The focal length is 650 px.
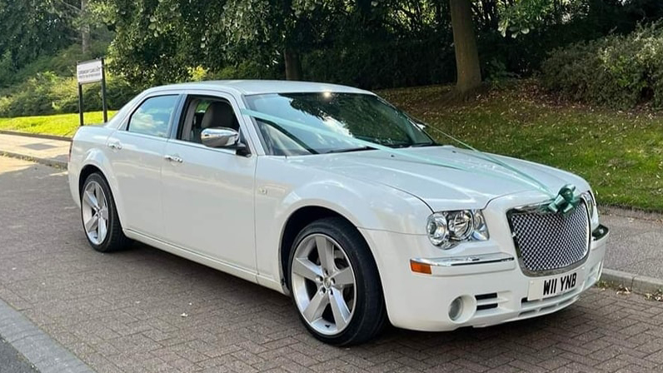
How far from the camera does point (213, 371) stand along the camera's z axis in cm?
384

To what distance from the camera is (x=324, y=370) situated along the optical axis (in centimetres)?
384

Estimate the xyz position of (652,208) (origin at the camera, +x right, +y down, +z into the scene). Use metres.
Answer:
(3.68, 0.25, 7.50)

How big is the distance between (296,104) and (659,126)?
7425 millimetres

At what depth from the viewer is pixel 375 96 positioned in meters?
5.98

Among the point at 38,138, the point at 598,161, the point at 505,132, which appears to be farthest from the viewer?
the point at 38,138

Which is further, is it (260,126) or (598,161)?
(598,161)

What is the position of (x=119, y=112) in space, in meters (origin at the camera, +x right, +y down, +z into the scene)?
(-2.17, -0.75, 6.69)

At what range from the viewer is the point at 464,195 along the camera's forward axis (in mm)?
3846

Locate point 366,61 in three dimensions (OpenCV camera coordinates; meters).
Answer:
(1.03, -3.73, 19.44)

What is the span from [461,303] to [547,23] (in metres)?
14.1

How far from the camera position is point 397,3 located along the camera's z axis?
18047 millimetres

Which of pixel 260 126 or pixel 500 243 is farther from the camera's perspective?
pixel 260 126

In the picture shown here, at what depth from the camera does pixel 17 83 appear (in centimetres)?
4178

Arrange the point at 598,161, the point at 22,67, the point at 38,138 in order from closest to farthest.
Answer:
the point at 598,161 → the point at 38,138 → the point at 22,67

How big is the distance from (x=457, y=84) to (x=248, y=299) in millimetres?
10396

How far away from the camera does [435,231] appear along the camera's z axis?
12.2 ft

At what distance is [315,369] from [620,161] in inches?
273

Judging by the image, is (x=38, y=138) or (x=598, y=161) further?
(x=38, y=138)

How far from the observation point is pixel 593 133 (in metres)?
10.6

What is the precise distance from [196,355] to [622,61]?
10.3 m

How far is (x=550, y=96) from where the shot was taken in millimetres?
13258

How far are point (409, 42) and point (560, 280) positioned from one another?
51.3ft
